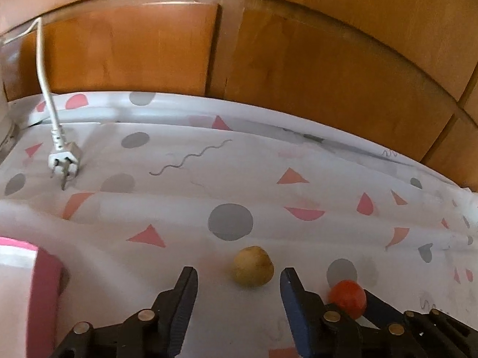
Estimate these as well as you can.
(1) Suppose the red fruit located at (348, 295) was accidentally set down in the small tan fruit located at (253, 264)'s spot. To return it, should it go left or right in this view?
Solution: right
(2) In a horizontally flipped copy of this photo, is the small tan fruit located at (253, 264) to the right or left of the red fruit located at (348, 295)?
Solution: right
